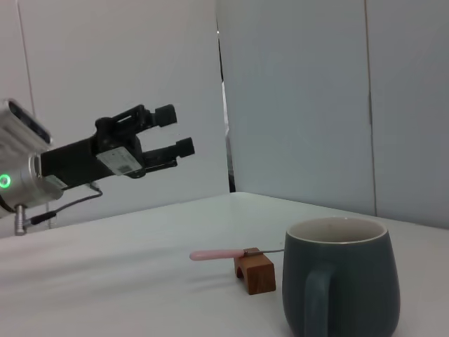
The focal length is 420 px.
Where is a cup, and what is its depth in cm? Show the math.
Location: (340, 283)
Endpoints: (283, 277), (397, 277)
Size in the image = 397 - 283 = 114 px
Physical size: about 8.3 cm
Depth = focal length * physical size / size in the image = 420 * 8.3 / 114 = 30.6 cm
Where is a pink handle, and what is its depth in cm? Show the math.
Location: (200, 255)
Endpoints: (189, 256), (244, 253)
Size in the image = sqrt((244 - 189)^2 + (256 - 253)^2) = 55 px
Physical size: about 6.1 cm
Depth = focal length * physical size / size in the image = 420 * 6.1 / 55 = 46.6 cm
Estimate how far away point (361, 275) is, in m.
0.30
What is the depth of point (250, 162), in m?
1.01
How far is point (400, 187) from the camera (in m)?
0.66
